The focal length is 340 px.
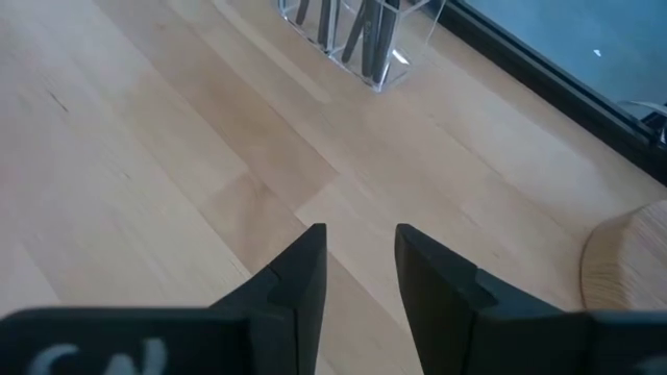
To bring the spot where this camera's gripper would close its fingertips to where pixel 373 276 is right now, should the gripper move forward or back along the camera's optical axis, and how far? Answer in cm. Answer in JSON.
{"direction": "forward", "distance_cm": 12.6}

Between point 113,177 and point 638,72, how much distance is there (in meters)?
0.510

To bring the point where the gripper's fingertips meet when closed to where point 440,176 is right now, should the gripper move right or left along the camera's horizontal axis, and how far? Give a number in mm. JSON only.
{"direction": "right", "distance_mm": 77}

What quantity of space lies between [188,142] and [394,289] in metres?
0.195

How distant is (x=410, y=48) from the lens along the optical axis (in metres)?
0.340

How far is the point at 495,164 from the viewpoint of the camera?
28.7 cm

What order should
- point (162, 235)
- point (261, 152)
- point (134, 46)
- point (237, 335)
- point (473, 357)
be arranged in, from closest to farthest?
point (237, 335) < point (473, 357) < point (162, 235) < point (261, 152) < point (134, 46)

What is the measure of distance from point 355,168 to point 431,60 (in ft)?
0.495

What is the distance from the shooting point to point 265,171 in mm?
266

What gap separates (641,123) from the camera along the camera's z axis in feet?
0.970

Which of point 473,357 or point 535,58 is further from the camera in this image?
point 535,58

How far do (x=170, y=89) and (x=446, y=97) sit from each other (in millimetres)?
250

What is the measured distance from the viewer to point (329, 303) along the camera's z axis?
0.225 m

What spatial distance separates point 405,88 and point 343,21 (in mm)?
82

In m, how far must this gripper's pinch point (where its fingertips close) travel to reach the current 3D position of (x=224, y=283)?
0.150

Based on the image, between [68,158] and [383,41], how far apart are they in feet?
0.856

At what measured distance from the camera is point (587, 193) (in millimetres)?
281

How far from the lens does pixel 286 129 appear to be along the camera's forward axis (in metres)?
0.286

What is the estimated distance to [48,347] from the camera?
0.035 meters

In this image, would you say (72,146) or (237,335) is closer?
(237,335)

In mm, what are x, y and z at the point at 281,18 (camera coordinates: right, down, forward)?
(-54, -175, 349)

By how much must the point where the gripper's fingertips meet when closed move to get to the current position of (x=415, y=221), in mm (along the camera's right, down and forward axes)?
(51, 7, 148)

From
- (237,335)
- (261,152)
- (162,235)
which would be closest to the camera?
(237,335)

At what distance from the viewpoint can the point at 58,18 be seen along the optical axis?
0.322 metres

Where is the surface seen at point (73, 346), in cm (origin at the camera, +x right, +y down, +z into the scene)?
(-2.7, 1.6, 3.5)

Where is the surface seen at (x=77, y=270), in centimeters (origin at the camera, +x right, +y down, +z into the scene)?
(-16.9, 5.5, 22.1)

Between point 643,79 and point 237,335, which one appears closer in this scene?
point 237,335
